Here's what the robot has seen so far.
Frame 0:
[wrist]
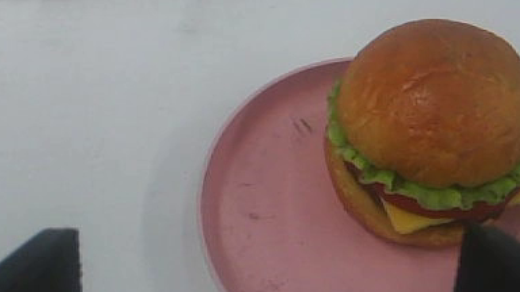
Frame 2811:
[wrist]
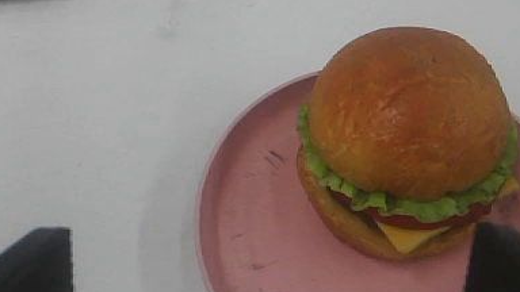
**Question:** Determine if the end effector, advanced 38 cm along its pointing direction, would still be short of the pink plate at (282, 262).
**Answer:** No.

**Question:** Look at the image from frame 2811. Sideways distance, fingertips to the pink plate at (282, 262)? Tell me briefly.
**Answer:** Approximately 1.2 cm right.

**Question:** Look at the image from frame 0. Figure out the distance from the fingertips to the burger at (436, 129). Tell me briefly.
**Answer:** Approximately 22.0 cm.

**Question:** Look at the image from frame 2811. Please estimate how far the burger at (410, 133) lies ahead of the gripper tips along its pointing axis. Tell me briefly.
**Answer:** Something like 17.7 cm.

